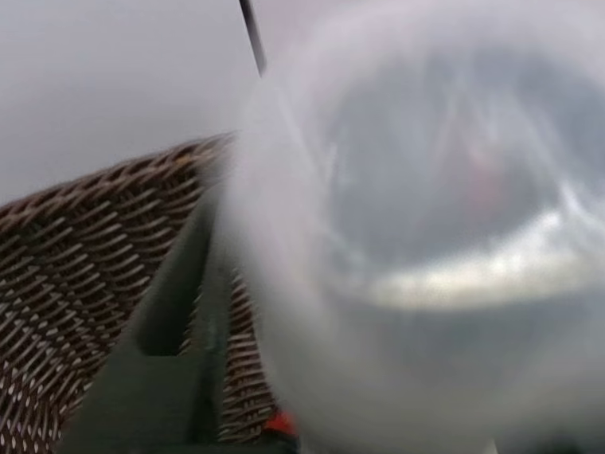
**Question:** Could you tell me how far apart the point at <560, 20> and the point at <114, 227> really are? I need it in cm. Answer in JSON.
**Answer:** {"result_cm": 21.7}

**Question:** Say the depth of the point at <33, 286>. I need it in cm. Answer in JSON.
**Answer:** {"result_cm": 22.6}

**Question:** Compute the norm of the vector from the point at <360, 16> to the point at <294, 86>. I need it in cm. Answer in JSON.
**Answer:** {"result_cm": 3.9}

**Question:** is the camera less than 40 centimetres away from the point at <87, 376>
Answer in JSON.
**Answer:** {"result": true}

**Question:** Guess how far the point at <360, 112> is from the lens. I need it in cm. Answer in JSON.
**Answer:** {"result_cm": 20.4}

